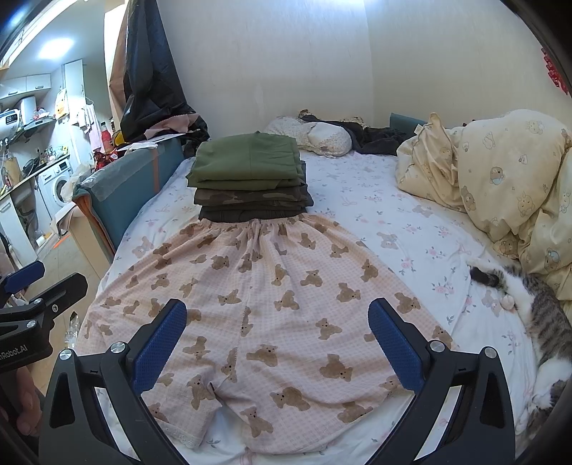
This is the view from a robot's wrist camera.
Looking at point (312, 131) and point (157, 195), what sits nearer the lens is point (157, 195).
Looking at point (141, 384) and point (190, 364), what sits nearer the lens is point (141, 384).
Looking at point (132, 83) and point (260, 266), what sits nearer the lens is point (260, 266).
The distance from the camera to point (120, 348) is 0.061 m.
